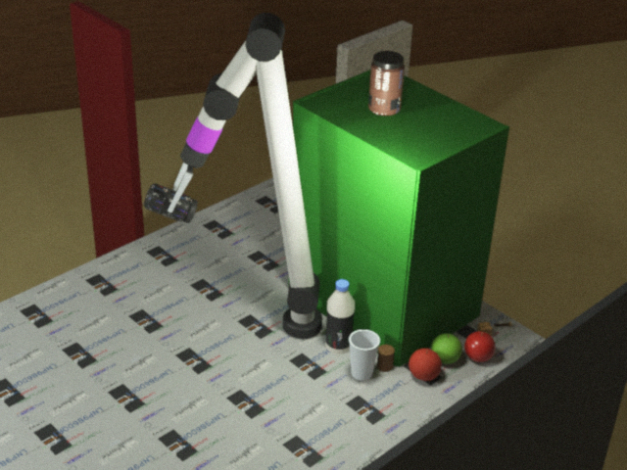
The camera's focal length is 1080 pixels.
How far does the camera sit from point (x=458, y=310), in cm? 269 cm.
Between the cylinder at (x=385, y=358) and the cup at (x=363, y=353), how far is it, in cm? 8 cm.
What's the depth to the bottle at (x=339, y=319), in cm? 259 cm.
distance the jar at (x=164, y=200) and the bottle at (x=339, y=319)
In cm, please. 50 cm.
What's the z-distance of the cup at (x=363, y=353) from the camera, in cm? 252 cm.
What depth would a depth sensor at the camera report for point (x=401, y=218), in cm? 239 cm.
